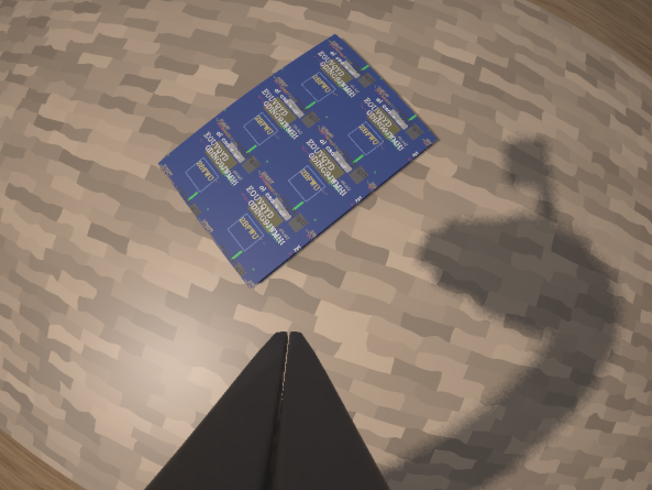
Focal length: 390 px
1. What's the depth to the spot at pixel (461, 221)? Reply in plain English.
Roughly 0.320 meters.
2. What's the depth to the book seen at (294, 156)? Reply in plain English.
Roughly 0.308 meters.
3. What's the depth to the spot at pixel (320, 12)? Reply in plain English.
Roughly 0.339 meters.
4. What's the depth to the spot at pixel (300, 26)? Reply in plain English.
Roughly 0.337 meters.
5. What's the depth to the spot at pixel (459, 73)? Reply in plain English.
Roughly 0.334 meters.
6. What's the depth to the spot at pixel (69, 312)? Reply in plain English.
Roughly 0.308 meters.
